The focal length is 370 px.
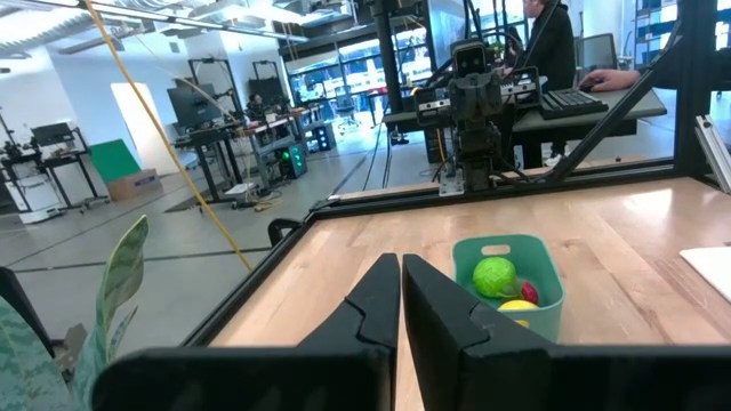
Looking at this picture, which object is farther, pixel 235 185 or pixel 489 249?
pixel 235 185

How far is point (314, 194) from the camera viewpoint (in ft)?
11.889

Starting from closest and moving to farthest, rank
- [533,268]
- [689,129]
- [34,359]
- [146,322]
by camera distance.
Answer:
[34,359] < [533,268] < [689,129] < [146,322]

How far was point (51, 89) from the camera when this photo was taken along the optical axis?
4743mm

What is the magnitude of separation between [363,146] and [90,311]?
11.510 feet

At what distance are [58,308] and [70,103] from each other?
3.592 m

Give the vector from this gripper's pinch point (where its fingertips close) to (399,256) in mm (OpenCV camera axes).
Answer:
(38, 55, 473)

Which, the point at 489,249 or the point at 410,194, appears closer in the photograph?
the point at 489,249

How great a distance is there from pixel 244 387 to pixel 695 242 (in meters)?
0.588

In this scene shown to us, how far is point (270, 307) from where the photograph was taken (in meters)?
0.518

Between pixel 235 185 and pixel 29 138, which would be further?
pixel 29 138

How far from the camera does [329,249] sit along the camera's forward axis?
664 mm

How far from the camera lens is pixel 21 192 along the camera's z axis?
472.5 centimetres

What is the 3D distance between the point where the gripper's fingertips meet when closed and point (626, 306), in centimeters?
37.4

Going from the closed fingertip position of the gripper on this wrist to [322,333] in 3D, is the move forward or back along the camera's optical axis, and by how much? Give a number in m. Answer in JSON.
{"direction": "back", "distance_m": 0.047}

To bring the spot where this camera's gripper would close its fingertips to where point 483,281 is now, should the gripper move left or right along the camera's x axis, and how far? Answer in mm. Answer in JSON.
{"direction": "right", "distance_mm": 119}

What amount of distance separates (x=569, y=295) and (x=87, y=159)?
627.5 centimetres

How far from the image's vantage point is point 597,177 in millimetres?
677

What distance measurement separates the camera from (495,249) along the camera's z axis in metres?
0.495

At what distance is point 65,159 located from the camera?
4.851 metres

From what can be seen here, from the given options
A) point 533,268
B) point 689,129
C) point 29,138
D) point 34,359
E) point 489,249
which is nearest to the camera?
point 34,359

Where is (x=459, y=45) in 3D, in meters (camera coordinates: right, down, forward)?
(0.146, -0.262, 0.588)

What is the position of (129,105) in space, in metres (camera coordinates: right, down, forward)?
(-3.394, -1.469, 5.211)

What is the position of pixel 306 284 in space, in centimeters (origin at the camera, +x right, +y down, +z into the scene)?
(-9.3, 11.4, 55.7)

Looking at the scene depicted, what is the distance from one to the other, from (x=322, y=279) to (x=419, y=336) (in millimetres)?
493

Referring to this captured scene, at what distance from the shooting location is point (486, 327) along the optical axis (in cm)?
6.4

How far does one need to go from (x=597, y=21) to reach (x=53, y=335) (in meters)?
6.068
